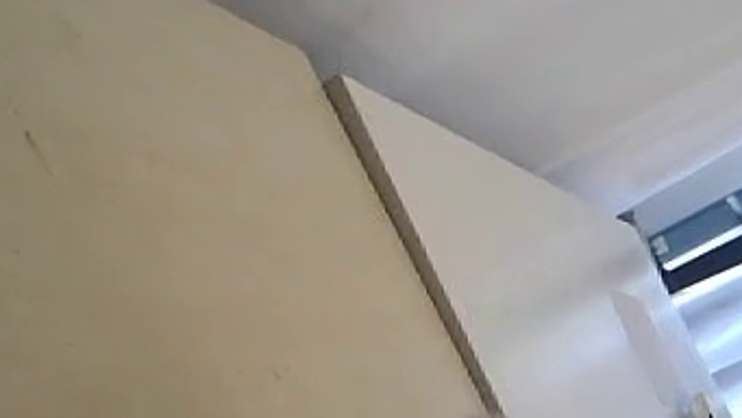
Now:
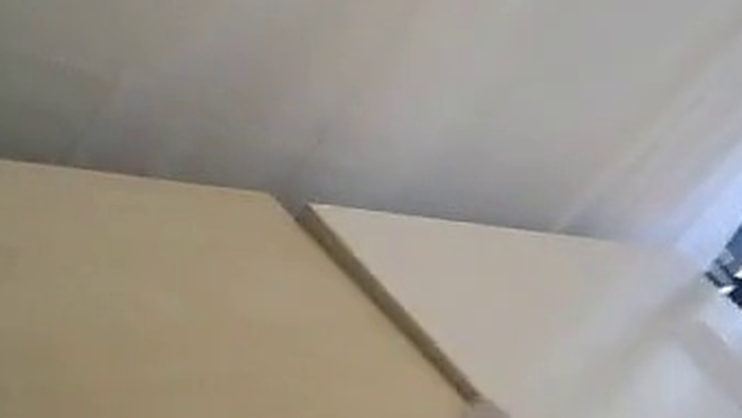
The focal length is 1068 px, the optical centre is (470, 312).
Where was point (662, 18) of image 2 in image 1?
[706, 2]
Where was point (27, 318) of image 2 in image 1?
[78, 103]
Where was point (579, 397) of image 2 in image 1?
[529, 336]
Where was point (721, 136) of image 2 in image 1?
[713, 131]
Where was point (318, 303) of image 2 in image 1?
[327, 174]
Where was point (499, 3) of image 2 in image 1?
out of view
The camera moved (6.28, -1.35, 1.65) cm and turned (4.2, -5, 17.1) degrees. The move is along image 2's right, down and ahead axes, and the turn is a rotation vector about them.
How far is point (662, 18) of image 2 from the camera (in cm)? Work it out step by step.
Match in image 1: (706, 2)
Lens distortion: small
With the camera's turn undone = (706, 2) rotated by (-4.2, 5, -17.1) degrees = (708, 10)
Shift in x = 708 - 662 = 46 px
Pixels from centre = 708 - 470 = 238 px
Depth = (focal length * move right - pixels from centre * move ahead) / shift = (1068 * 6.28 - 238 * 1.65) / 46 = (6707.04 - 392.7) / 46 = 6314.34 / 46 = 137.3 cm
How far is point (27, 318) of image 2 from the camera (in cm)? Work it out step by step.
Match in image 1: (78, 103)
Lens distortion: small
With the camera's turn undone = (78, 103) rotated by (-4.2, 5, -17.1) degrees = (151, 293)
Shift in x = 151 - 27 = 124 px
Pixels from centre = 151 - 470 = -319 px
Depth = (focal length * move right - pixels from centre * move ahead) / shift = (1068 * 6.28 - (-319) * 1.65) / 124 = (6707.04 - (-526.35)) / 124 = 7233.39 / 124 = 58.3 cm
